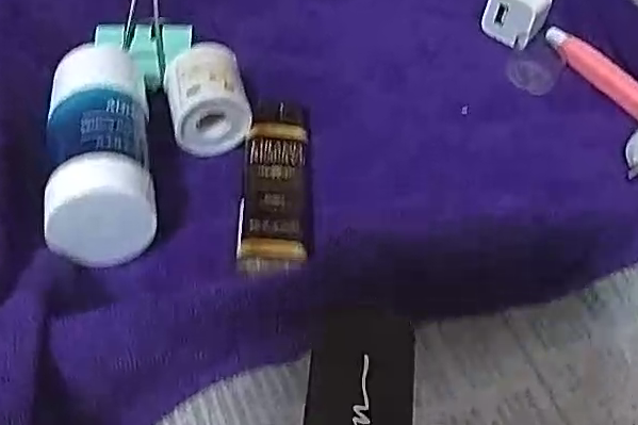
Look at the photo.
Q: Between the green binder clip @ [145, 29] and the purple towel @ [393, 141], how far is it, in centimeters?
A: From the purple towel @ [393, 141] to the green binder clip @ [145, 29] it is 11.3 cm.
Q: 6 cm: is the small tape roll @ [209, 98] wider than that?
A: no
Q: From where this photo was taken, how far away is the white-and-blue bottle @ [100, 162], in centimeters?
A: From where the picture was taken, the white-and-blue bottle @ [100, 162] is about 18.3 cm away.
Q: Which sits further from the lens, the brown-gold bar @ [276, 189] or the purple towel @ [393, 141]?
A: Of the purple towel @ [393, 141] and the brown-gold bar @ [276, 189], the more remote from the camera is the purple towel.
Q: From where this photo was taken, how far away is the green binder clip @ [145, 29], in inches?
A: From the viewpoint of this photo, the green binder clip @ [145, 29] is 9.7 in away.
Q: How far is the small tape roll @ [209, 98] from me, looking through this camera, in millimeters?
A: In this image, the depth of the small tape roll @ [209, 98] is roughly 218 mm.
